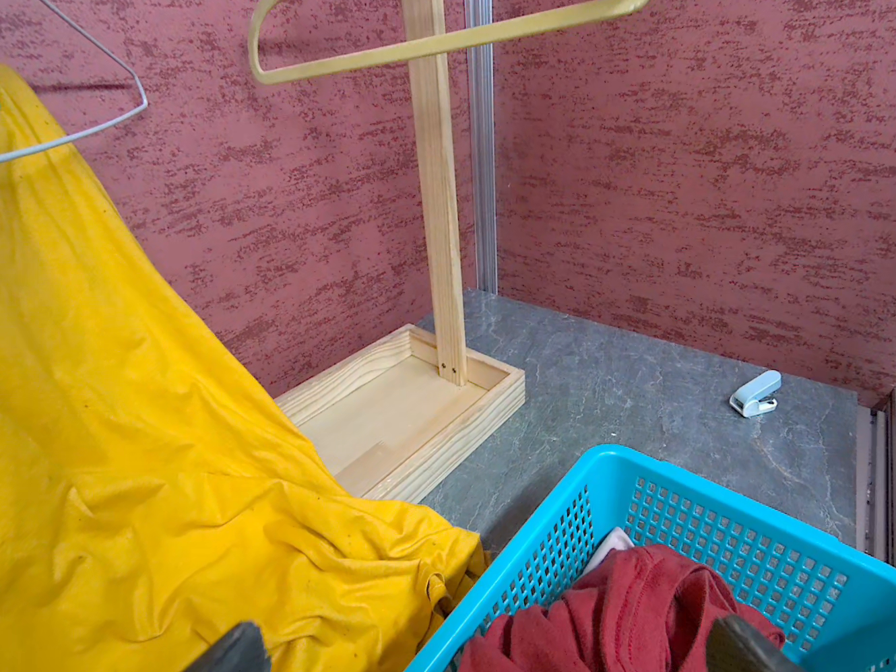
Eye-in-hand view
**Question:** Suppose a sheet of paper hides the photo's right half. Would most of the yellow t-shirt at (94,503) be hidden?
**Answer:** no

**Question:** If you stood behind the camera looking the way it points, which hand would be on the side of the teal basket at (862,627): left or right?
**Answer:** right

